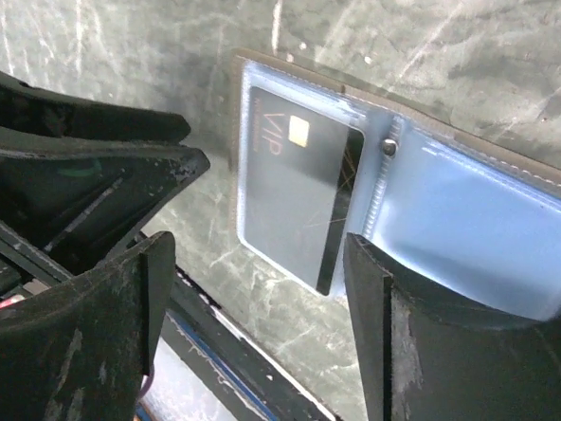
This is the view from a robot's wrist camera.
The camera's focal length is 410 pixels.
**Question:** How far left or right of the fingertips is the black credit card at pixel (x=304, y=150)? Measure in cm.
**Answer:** right by 1.7 centimeters

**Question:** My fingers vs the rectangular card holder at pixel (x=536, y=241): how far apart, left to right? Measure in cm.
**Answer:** right by 7.9 centimeters

